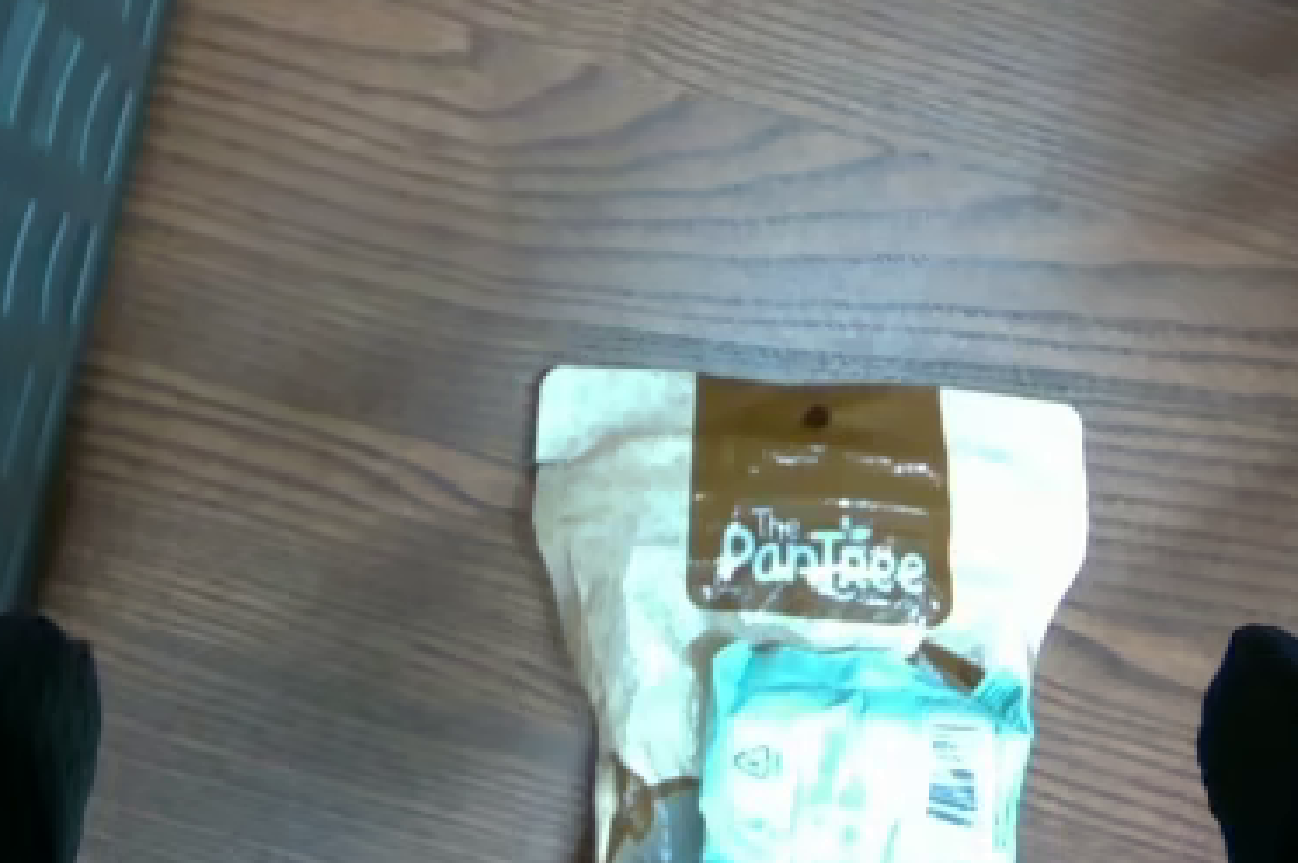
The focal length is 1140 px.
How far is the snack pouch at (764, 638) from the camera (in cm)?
30.8
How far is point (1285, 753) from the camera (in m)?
0.083
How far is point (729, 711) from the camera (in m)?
0.275
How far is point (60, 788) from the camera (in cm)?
9.2
